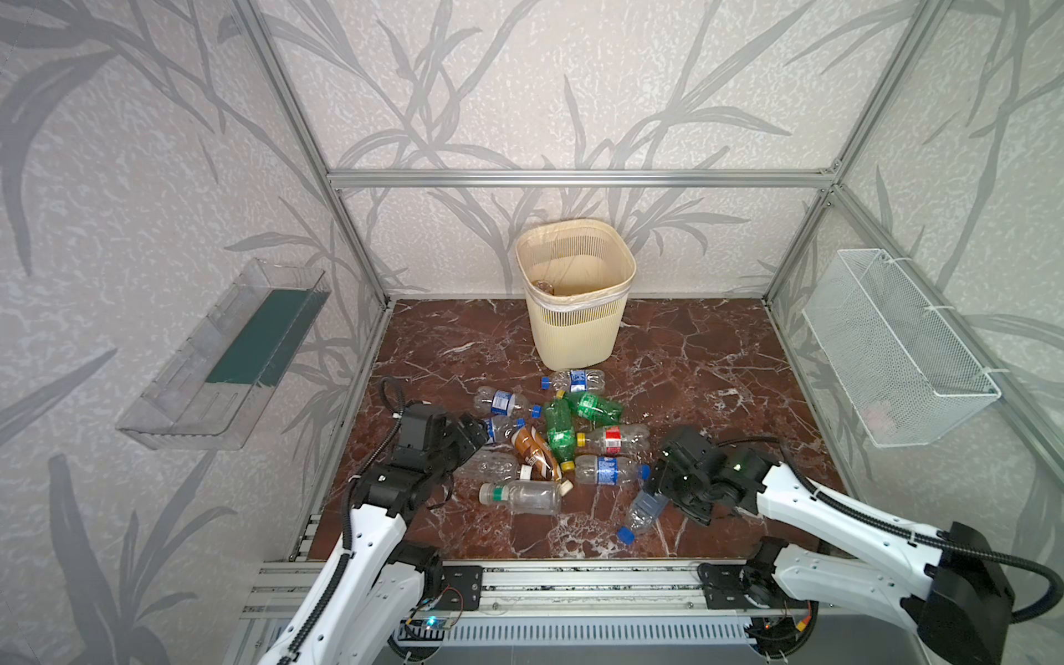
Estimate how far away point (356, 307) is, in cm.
115.5
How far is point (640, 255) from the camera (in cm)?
118.2
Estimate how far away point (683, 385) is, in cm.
105.0
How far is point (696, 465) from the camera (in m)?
0.62
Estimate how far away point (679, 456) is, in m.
0.64
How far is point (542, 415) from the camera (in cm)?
95.7
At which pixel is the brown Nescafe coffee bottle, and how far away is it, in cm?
(530, 439), 88.3 cm
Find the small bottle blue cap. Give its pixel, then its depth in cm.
(570, 380), 101.0 cm
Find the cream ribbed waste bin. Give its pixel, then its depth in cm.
(578, 276), 110.5 cm
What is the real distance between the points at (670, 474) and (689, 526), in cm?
18.0
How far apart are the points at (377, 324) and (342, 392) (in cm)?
25.1
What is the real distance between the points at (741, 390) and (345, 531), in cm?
90.7
